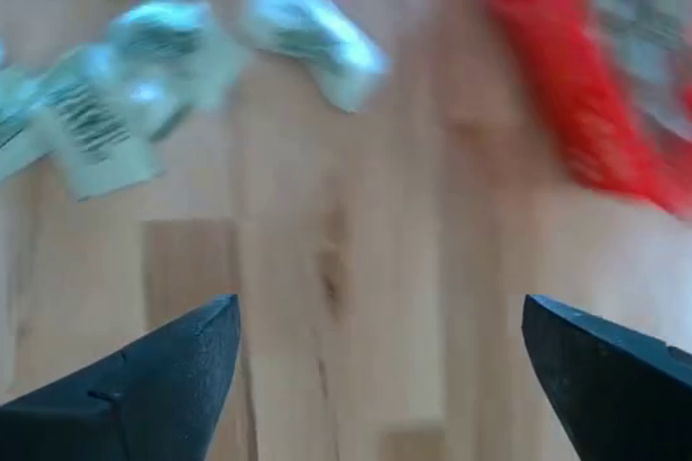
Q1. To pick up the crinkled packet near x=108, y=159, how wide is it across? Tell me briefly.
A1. Around 3.4cm across.

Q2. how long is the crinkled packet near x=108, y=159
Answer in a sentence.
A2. I'd say 5.5cm.

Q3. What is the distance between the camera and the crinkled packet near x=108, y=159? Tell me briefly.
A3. About 17.3cm from the camera.

